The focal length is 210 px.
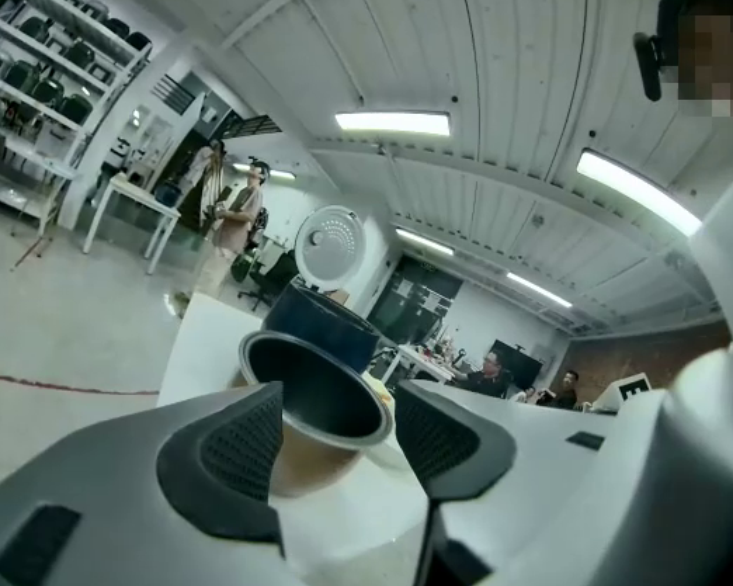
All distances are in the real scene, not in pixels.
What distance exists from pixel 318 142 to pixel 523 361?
5.895 m

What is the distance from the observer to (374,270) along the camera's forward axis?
4.665 meters

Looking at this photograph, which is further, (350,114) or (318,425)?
(350,114)

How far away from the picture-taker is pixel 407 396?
0.286 feet

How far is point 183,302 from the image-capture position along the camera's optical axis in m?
1.681

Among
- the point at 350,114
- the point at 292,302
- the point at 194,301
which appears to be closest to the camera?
the point at 292,302

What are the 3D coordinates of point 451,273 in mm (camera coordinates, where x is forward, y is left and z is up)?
(4834, -1981, 441)

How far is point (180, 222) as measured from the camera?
3375mm

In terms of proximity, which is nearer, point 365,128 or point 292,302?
point 292,302

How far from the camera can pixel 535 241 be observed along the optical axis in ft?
8.607

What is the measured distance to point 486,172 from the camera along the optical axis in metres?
1.928

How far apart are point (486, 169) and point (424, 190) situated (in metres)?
1.236

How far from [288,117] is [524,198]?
3425mm

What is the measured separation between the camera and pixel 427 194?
3.138 meters

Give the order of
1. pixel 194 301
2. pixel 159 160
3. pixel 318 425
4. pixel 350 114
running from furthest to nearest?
pixel 159 160 > pixel 350 114 > pixel 194 301 > pixel 318 425

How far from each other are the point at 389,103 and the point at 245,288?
3251 mm

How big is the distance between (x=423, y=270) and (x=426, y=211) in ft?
5.551

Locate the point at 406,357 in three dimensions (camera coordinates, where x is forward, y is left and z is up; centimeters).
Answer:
(213.9, -41.3, -65.9)

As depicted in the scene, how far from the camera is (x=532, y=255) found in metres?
2.950

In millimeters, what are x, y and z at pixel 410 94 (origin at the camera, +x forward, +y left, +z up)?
(1551, -482, 1866)

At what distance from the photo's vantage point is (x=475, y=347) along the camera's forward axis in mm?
4531

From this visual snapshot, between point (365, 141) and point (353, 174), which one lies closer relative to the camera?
point (365, 141)

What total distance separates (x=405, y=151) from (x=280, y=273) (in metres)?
2.541
